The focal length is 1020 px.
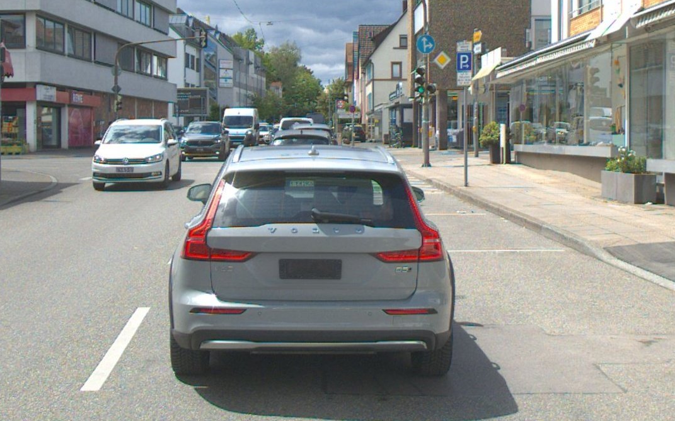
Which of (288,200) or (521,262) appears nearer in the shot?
(288,200)

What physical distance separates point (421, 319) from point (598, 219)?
1036 cm

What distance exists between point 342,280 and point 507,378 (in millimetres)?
1552

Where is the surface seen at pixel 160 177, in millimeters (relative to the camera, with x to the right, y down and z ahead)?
(-4304, -770, 24681)

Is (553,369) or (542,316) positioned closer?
(553,369)

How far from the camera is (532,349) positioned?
764cm

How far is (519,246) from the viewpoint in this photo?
45.7 feet

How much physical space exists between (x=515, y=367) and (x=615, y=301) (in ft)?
9.84

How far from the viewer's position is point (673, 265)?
1172cm

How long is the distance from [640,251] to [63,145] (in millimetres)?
50994

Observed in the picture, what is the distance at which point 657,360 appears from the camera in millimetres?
7285

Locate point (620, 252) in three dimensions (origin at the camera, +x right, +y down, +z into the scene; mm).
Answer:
(3500, 492, 12699)

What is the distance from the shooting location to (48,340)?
7.85 metres

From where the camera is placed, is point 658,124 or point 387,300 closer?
point 387,300

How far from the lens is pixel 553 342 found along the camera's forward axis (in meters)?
7.84

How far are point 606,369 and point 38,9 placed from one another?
50.6 meters

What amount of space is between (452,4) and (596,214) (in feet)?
115

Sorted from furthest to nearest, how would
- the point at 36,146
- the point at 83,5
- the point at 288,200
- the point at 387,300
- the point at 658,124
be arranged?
the point at 83,5 → the point at 36,146 → the point at 658,124 → the point at 288,200 → the point at 387,300

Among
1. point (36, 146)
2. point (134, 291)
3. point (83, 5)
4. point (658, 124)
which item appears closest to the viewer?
point (134, 291)

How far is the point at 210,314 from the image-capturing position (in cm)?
587

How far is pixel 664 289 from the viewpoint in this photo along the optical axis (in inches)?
407

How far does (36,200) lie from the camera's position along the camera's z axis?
22279mm

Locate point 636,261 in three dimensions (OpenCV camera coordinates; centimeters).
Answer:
(354, 57, 1215)
